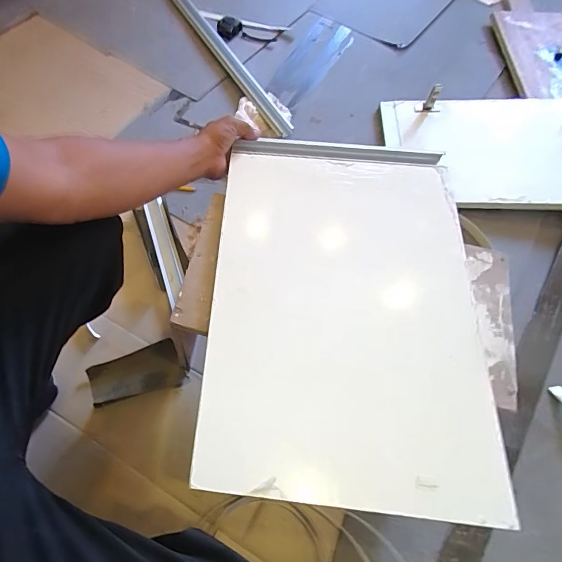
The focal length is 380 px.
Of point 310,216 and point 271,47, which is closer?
point 310,216

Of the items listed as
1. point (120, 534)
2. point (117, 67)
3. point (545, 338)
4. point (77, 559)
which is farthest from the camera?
point (117, 67)

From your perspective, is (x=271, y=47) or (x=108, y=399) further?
(x=271, y=47)

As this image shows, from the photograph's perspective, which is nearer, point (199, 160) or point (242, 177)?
point (199, 160)

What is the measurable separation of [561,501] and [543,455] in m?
0.070

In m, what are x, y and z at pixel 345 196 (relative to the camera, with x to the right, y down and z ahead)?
(0.089, -0.132, 0.635)

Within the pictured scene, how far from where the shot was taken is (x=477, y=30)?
135.1 cm

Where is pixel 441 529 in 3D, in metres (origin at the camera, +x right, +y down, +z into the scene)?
(0.238, 0.391, 0.646)

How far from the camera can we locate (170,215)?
0.867m

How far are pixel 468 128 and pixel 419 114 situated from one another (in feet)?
0.401

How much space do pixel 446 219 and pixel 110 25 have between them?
122.4 centimetres

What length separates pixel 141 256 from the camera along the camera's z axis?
804 millimetres

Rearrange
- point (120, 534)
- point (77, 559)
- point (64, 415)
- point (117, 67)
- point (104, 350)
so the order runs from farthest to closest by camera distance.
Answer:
point (117, 67) → point (104, 350) → point (64, 415) → point (120, 534) → point (77, 559)

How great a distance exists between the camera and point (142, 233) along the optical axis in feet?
2.719

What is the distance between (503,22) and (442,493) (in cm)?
143.4

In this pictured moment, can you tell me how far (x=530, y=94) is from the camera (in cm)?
120.3

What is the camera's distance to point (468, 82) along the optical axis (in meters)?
1.209

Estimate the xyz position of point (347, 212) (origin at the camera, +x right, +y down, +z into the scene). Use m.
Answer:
(0.093, -0.106, 0.632)

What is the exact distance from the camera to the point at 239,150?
65.4cm

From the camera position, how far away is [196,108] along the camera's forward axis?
1.040 metres

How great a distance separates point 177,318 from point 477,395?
0.388 metres

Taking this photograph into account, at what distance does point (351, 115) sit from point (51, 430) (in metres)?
1.046

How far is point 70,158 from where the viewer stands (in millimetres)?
377
